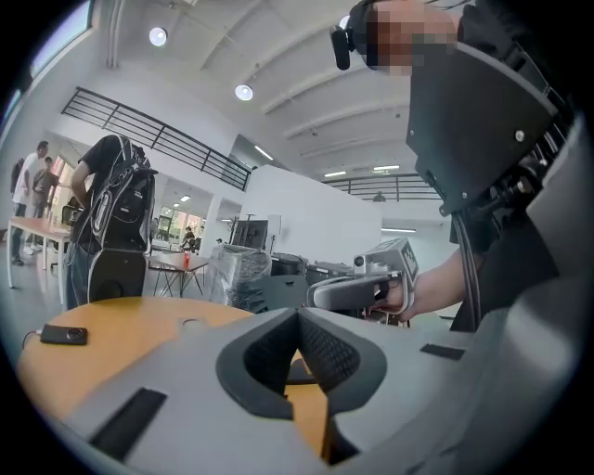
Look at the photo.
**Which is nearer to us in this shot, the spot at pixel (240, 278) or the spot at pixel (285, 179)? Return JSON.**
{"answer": "spot at pixel (240, 278)"}

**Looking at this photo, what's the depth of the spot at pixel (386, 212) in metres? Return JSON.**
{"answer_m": 3.88}

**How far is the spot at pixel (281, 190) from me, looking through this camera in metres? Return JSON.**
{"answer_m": 4.09}

